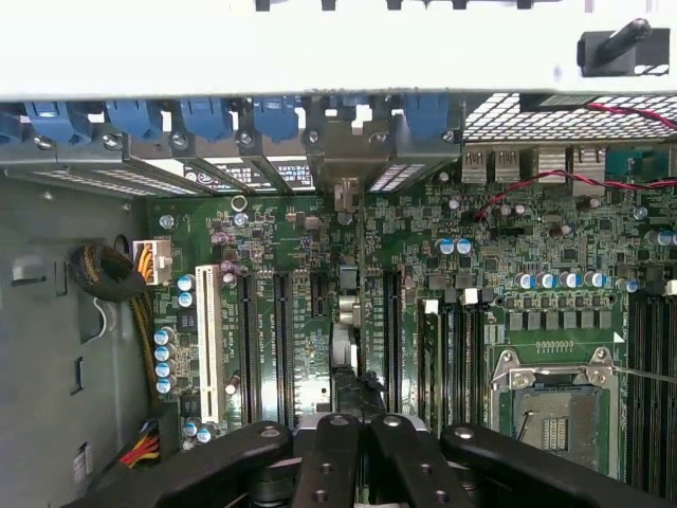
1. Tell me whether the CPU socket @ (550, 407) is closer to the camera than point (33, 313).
no
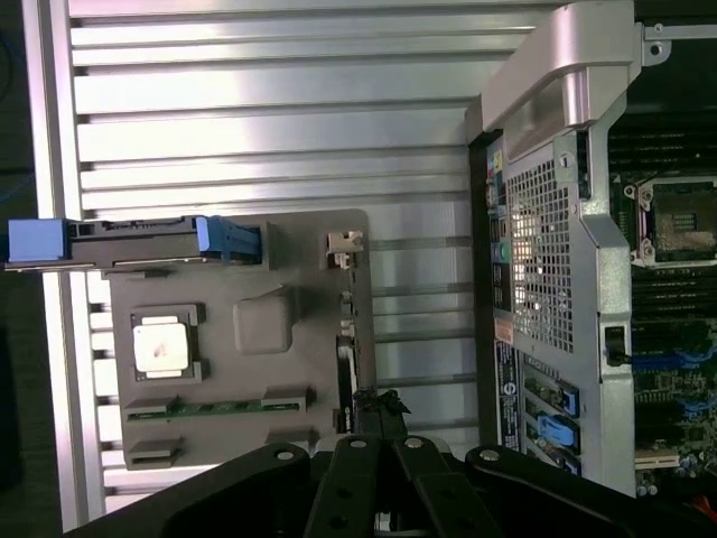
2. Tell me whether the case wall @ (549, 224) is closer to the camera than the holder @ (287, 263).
yes
